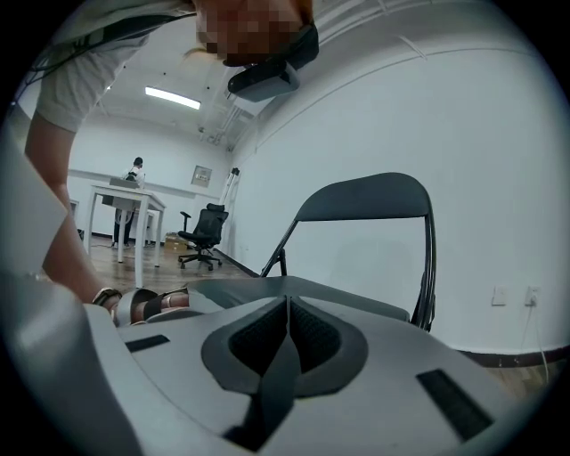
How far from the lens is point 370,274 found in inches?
28.11

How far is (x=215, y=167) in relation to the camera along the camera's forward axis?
3.504 m

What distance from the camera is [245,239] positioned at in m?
2.075

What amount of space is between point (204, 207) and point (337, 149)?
3.673m

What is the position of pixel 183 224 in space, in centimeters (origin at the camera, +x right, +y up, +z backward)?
(-281.8, 8.1, -311.4)

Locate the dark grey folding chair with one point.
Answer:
[365,198]

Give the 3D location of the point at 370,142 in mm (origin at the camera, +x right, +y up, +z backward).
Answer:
(599, 616, -790)

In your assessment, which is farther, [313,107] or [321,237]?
[313,107]

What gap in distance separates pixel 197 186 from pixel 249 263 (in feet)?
9.545

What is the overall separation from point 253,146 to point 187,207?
2.415 m

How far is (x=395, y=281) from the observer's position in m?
0.595

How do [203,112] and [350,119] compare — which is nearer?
[350,119]

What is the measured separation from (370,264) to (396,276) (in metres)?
0.171

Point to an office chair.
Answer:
[204, 234]

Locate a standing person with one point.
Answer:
[135, 174]

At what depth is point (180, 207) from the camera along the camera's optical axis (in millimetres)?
3055

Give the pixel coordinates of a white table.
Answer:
(124,209)

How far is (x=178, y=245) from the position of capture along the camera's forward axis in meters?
2.704

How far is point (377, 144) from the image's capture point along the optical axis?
2.465 ft

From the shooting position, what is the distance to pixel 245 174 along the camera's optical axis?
2.506 metres

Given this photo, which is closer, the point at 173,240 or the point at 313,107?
the point at 313,107
